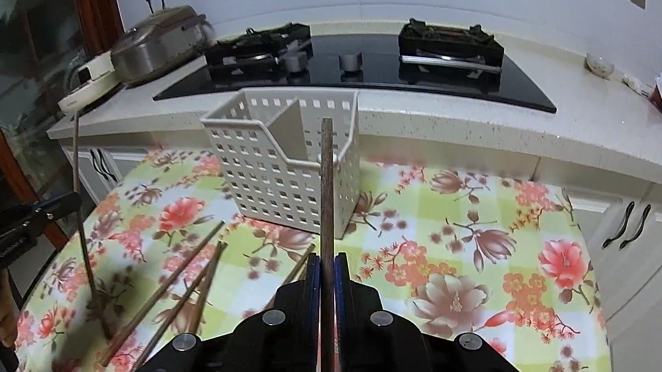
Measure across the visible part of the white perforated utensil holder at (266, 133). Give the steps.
Physical size ≈ 16.0 cm
Edge pixels: (279, 88), (281, 224)
Size in the image = √((281 − 279)² + (224 − 88)²) = 136 px
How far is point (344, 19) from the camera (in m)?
0.795
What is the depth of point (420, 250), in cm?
29.8
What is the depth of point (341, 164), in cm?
26.7
